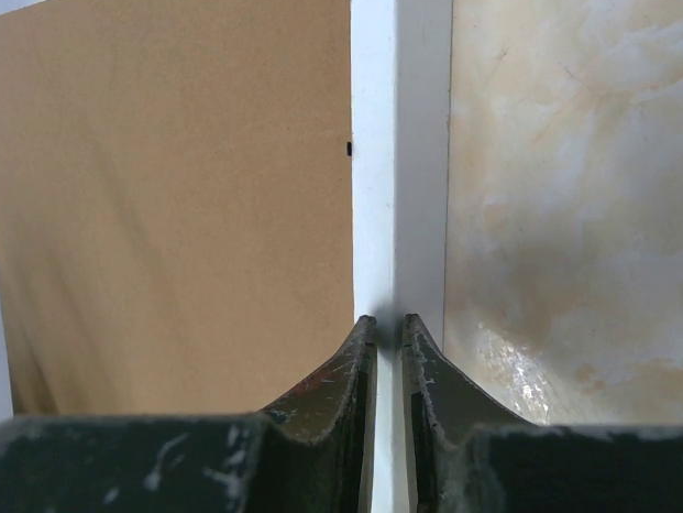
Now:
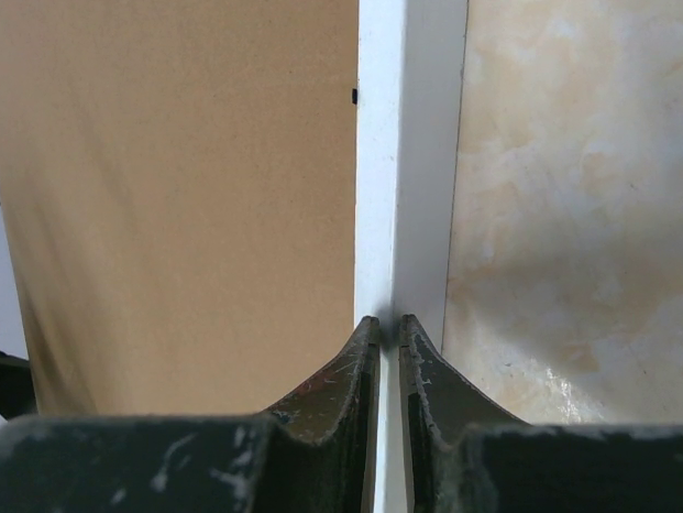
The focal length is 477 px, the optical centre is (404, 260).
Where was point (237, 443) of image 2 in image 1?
on the gripper
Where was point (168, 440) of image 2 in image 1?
on the gripper
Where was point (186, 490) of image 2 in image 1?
on the gripper
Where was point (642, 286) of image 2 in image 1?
[537, 310]
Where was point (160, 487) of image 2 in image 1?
on the gripper
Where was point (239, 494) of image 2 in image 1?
on the gripper
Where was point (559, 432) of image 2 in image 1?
on the gripper
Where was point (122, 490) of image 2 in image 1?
on the gripper
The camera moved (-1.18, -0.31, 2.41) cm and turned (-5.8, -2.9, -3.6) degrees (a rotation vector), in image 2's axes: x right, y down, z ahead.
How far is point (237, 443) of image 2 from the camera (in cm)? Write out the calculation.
Same point in image 1: it moves with the camera, so can't triangulate
Estimated depth: about 3.3 cm
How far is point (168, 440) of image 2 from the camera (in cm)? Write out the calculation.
Same point in image 1: it moves with the camera, so can't triangulate
Estimated depth: about 3.2 cm
